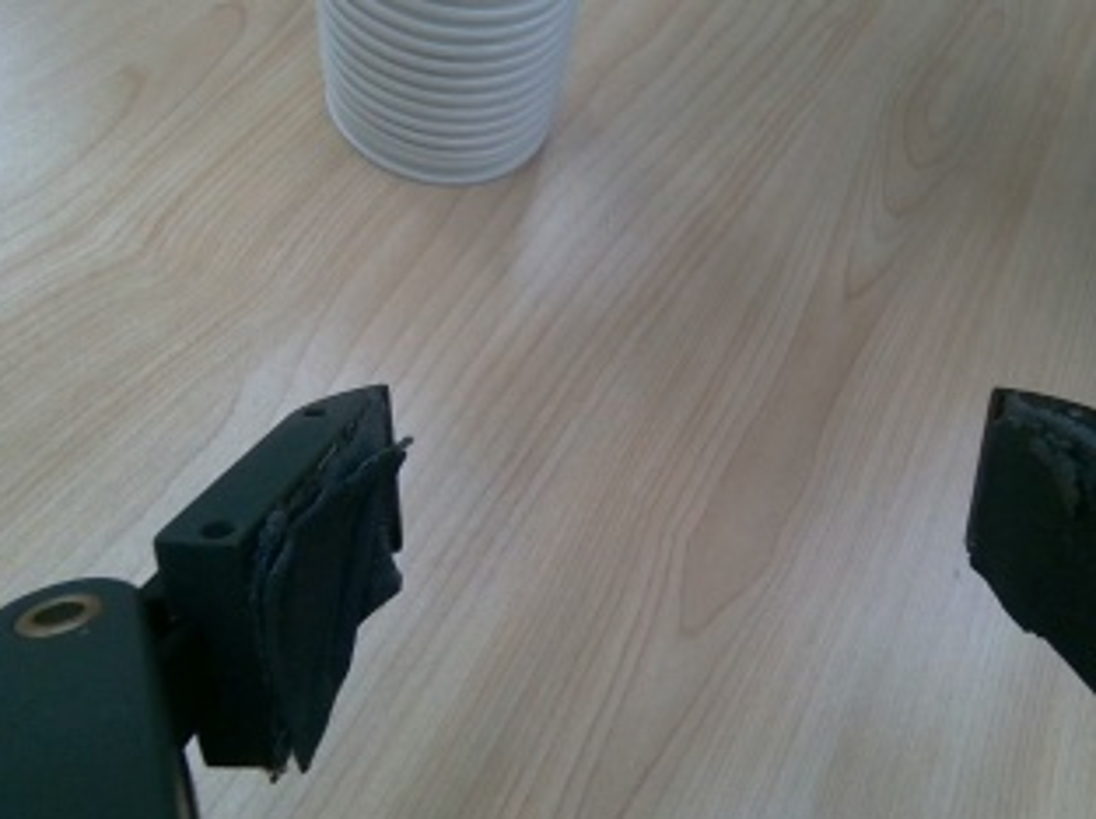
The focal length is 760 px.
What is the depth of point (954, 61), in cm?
32.2
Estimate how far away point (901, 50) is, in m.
0.316
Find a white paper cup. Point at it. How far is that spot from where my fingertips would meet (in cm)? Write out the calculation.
Where the fingertips would meet: pixel (674, 470), depth: about 11.4 cm
White paper cup: pixel (446, 68), depth: about 19.7 cm
Ahead = object depth - fingertip depth = 19.7 - 11.4 = 8.3 cm
Right of the fingertips: about -5.2 cm
Down from the fingertips: about -9.9 cm
Total distance = sqrt(ahead^2 + right^2 + down^2) = sqrt(8.3^2 + (-5.2)^2 + (-9.9)^2) = 13.9 cm
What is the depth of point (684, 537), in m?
0.205
